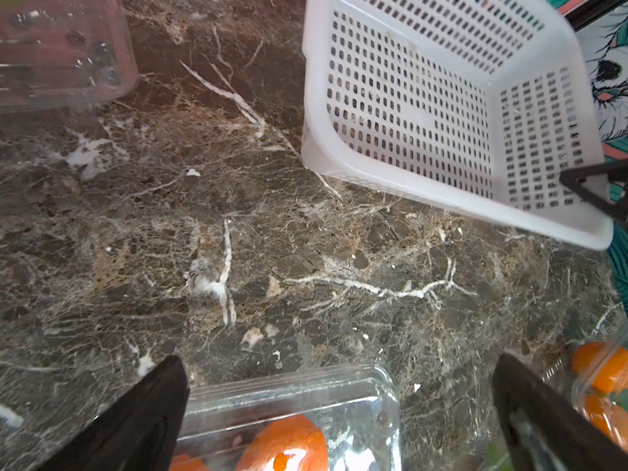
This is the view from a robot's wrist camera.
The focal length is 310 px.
What is the fingertip distance to the container at (12, 33)? I need it in inches. Use a full sentence.
=> The container at (12, 33) sits 10.6 inches from the gripper's fingertips.
What is the fingertip distance to the orange at (286, 450)? I need it in inches. Use a full sentence.
=> The orange at (286, 450) sits 5.1 inches from the gripper's fingertips.
What is the fingertip distance to the white perforated basket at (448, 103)? I need it in inches. Use a full sentence.
=> The white perforated basket sits 14.7 inches from the gripper's fingertips.
